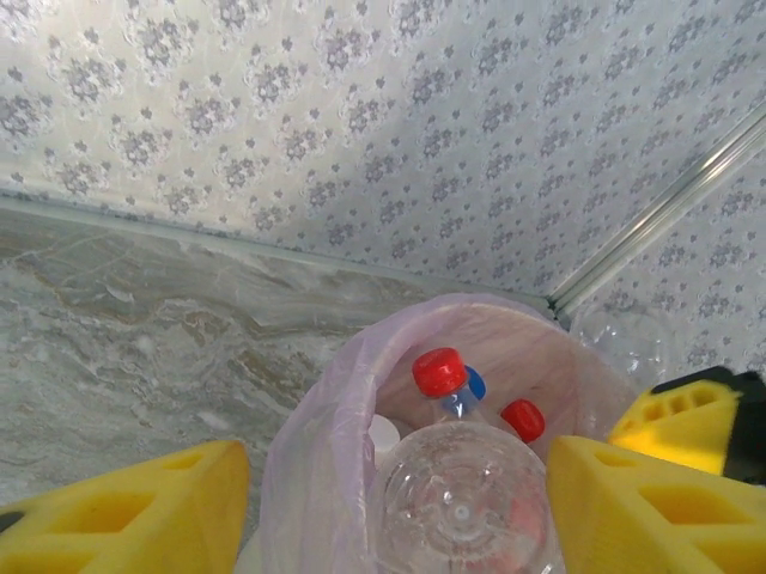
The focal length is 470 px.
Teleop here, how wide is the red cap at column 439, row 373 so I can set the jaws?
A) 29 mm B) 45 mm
A
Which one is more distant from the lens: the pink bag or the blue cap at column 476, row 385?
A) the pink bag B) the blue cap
B
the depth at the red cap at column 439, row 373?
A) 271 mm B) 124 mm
A
